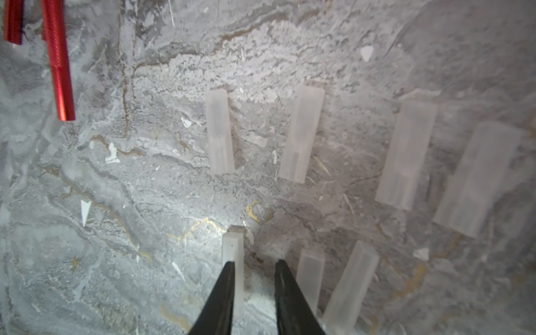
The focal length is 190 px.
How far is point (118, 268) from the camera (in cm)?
13.6
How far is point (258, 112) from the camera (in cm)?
9.9
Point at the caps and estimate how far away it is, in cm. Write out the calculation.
Pixel: (303, 133)
Endpoints: (288, 130), (315, 136)
Span in the image = √((315 − 288)² + (136 − 130)²) = 28 px
True span ≈ 1.3 cm
Depth = focal length × true span / span in the image = 190 × 1.3 / 28 = 8.8 cm
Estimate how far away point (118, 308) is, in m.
0.139
